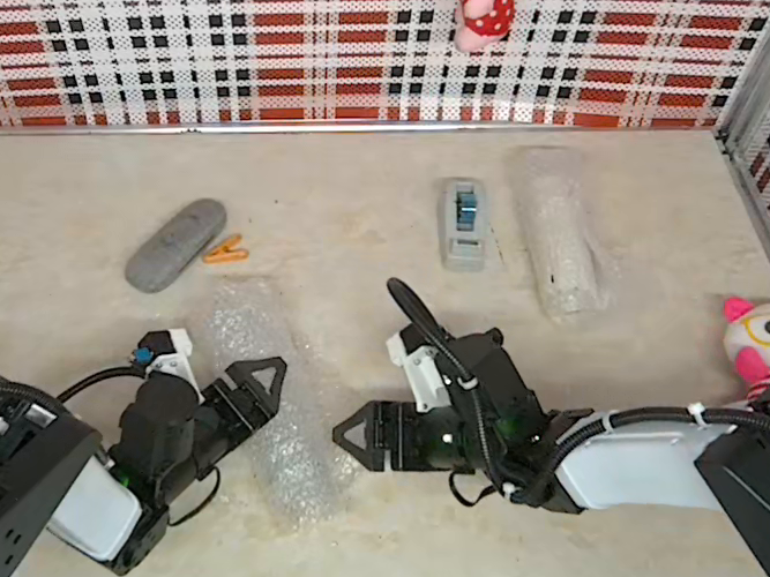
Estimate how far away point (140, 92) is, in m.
1.246
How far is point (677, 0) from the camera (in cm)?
111.7
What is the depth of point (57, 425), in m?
0.542
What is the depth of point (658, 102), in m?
1.241
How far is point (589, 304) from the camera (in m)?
0.997
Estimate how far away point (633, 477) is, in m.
0.599
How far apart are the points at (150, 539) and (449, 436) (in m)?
0.286
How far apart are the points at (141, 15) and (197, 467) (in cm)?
61.7
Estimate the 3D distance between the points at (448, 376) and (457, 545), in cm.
23.8
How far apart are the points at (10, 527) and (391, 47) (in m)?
0.875
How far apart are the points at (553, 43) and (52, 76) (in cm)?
71.4
